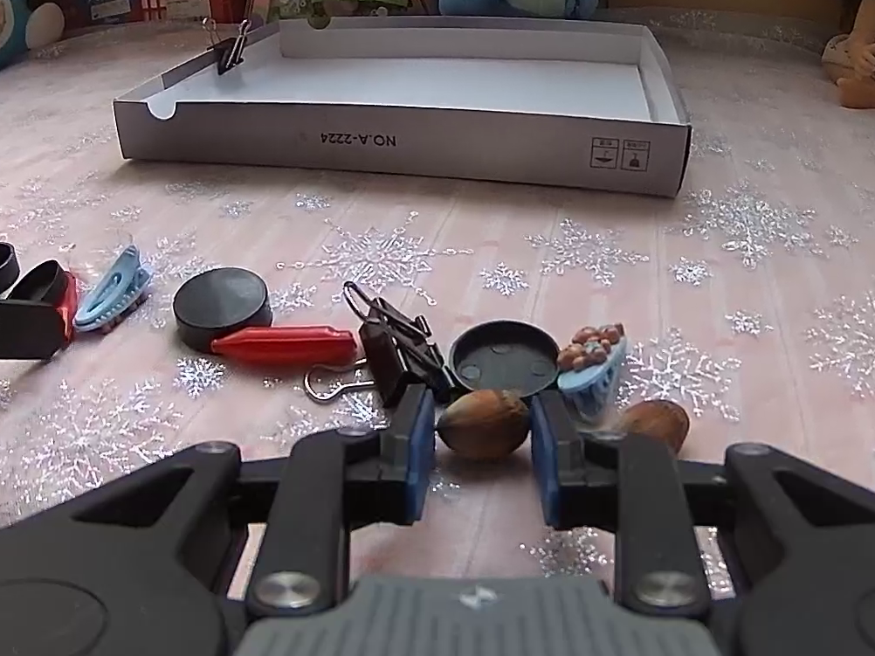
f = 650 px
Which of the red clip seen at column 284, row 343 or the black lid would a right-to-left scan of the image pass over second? the red clip
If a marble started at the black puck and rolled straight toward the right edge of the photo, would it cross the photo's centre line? yes
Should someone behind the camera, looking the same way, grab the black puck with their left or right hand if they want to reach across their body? right
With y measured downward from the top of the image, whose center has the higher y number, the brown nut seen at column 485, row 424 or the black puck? the brown nut
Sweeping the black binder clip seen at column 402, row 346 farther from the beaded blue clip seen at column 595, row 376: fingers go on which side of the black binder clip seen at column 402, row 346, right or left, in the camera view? right
